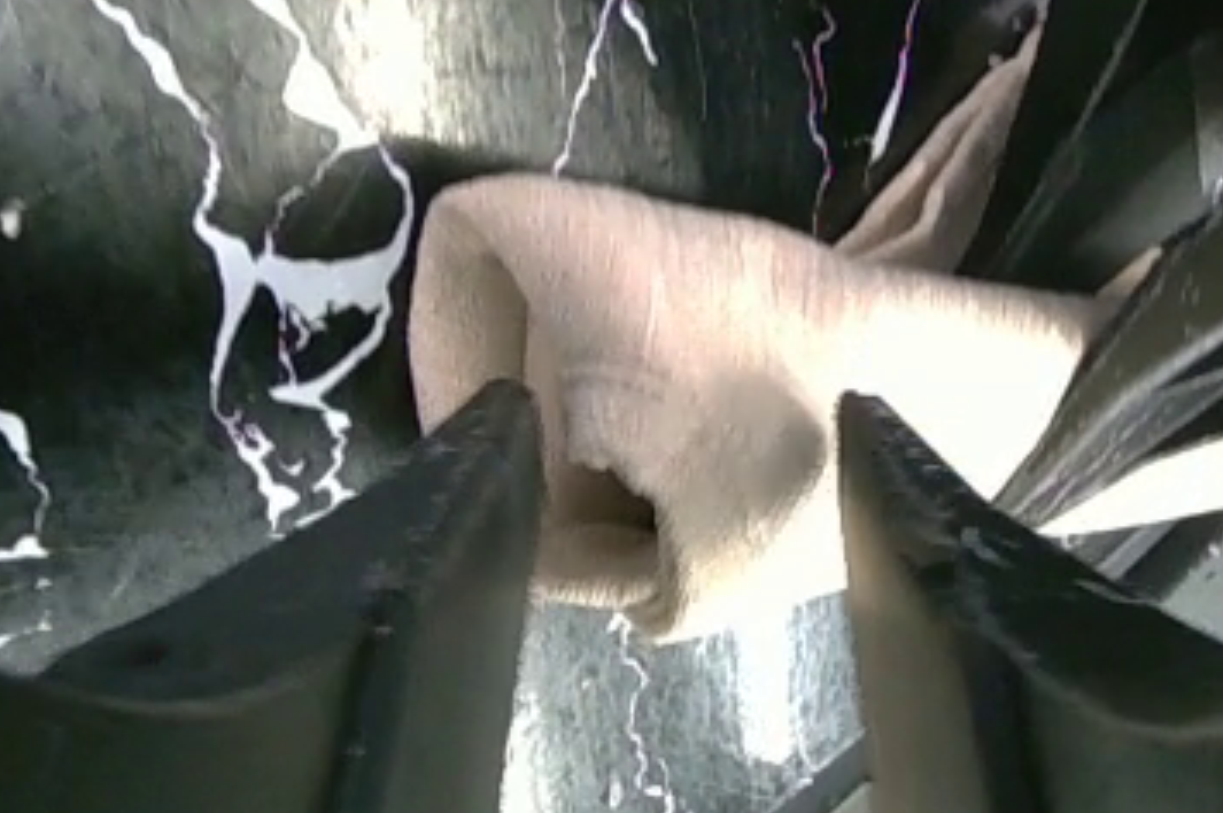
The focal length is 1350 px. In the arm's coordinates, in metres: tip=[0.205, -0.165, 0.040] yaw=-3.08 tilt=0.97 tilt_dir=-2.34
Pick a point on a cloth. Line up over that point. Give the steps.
Cloth: at (687, 342)
Where the gripper would land: (620, 388)
Gap right in the picture ≈ 0.009 m
Gap up in the picture ≈ 0.004 m
Picture right, in the arm's axes = (cos(yaw), sin(yaw)) = (cos(-3.08), sin(-3.08)) = (-0.998, -0.062)
Picture up, in the arm's axes = (-sin(yaw), cos(yaw)) = (0.062, -0.998)
Move = gap right * picture right + gap up * picture up = 0.009 * (-0.998, -0.062) + 0.004 * (0.062, -0.998) = (-0.009, -0.005) m
New position = tip + move = (0.205, -0.165) + (-0.009, -0.005) = (0.196, -0.170) m
Length of the move = sqrt((-0.009)^2 + (-0.005)^2) = 0.010 m
Lined up before moving (within 0.02 m)? 0.010 < 0.02, so yes
